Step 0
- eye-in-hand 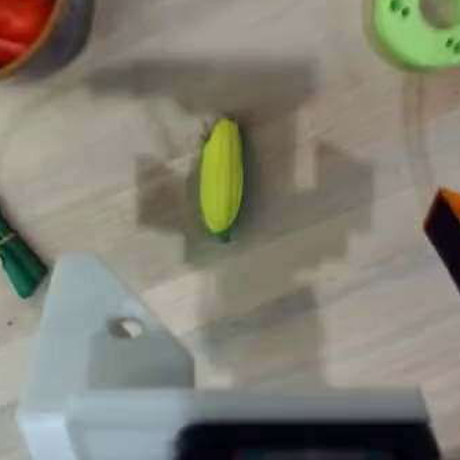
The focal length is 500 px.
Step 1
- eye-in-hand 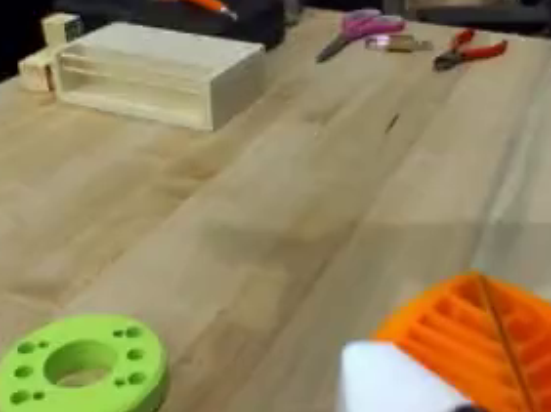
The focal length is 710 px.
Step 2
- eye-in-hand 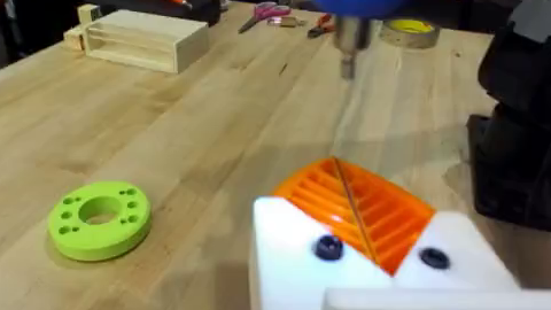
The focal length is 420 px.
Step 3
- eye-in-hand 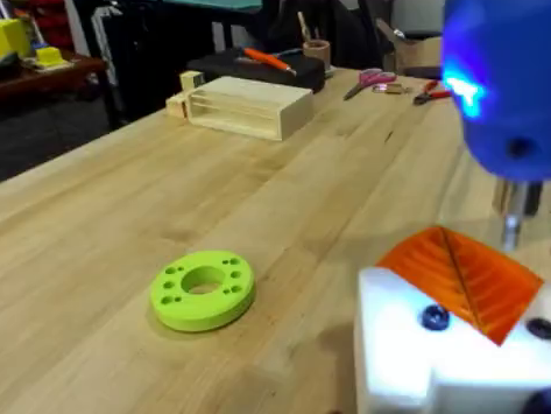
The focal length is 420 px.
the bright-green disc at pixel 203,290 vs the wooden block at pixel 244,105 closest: the bright-green disc
